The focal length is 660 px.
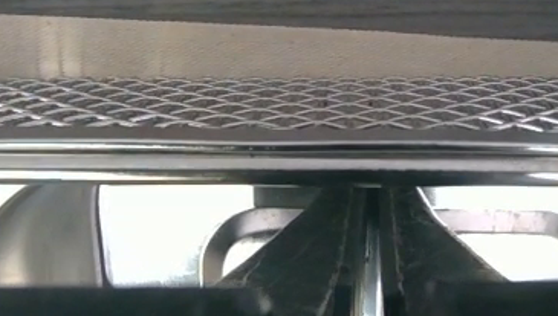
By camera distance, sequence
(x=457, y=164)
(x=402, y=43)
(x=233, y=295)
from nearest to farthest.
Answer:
(x=233, y=295)
(x=457, y=164)
(x=402, y=43)

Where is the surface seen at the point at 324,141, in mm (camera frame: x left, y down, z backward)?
(-7, -2, -91)

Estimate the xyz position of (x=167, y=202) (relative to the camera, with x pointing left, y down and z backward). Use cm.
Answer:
(2.4, 1.0, -15.8)

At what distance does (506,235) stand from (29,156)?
0.351 feet

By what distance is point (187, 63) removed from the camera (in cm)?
15.1

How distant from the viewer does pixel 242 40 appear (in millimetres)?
148

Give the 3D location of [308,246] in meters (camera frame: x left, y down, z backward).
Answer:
(-0.005, 0.012, -0.096)

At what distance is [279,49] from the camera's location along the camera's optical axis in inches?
5.79

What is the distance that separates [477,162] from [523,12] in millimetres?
70

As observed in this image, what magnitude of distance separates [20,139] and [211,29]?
6.4 centimetres

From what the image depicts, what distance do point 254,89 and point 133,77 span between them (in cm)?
3.3

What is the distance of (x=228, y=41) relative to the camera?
14.8cm

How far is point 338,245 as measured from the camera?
0.096 m

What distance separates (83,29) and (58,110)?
45mm

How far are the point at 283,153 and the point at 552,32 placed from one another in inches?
3.32

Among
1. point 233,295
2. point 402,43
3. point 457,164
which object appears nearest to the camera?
point 233,295

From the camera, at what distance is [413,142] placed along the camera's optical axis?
0.088 m

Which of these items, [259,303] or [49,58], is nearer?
[259,303]

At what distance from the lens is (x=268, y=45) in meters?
0.147

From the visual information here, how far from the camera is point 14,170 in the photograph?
0.092m

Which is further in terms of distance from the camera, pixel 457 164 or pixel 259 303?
pixel 457 164

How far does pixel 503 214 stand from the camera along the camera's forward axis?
0.495 feet
